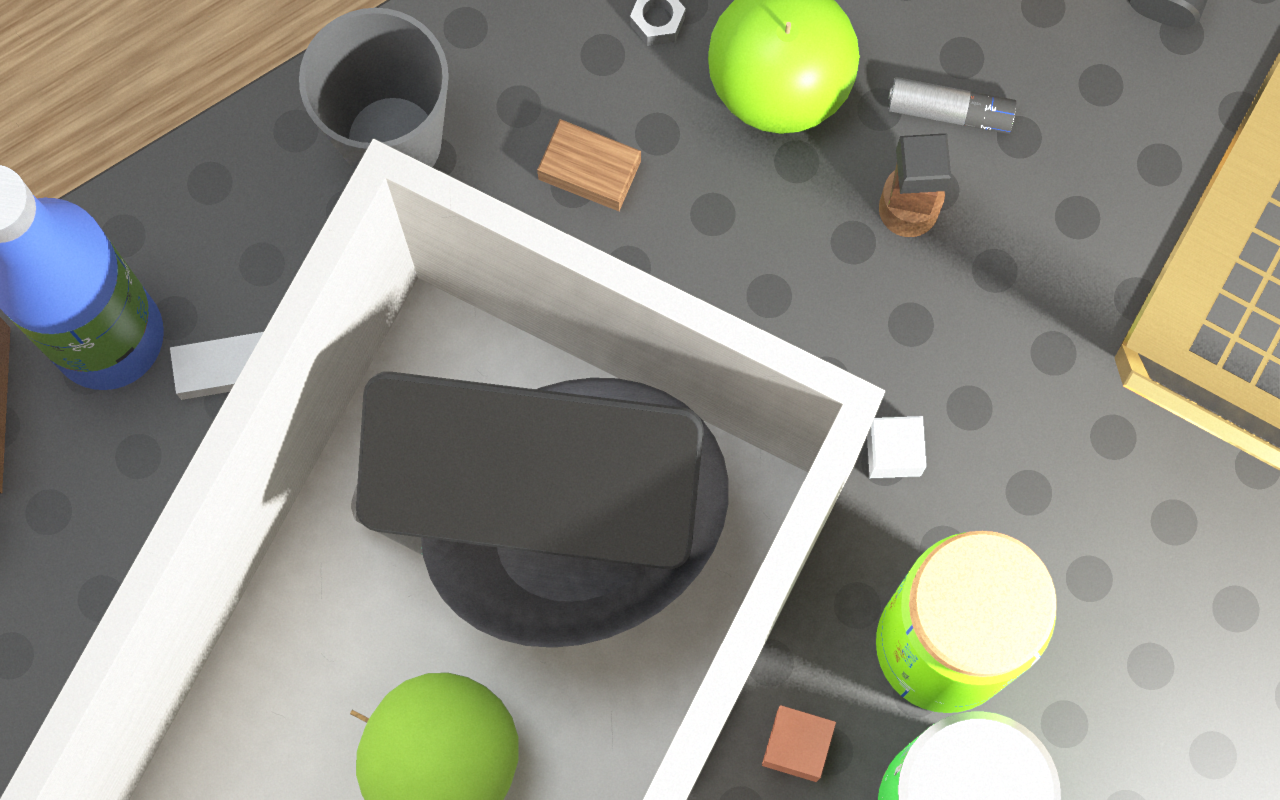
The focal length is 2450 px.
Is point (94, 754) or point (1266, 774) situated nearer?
point (94, 754)

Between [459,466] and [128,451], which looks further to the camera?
[128,451]

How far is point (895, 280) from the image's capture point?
128.4 cm

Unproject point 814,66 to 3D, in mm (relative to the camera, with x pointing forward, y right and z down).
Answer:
(1240, 88, -168)

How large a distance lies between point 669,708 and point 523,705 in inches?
2.88

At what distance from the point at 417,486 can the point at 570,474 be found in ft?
0.239

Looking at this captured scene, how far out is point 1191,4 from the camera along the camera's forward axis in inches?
50.57

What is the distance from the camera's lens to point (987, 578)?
109.7cm

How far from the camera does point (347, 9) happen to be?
6.645ft

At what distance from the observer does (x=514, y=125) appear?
1.303 m

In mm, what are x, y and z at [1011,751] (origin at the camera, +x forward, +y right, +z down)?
(1119, 169, 160)

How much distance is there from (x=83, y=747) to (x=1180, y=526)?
55.6 cm

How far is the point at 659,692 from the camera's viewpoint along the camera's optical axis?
4.042 feet

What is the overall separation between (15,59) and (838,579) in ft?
3.447

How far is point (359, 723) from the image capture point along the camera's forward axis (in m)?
1.229

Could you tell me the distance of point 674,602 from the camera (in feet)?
4.076
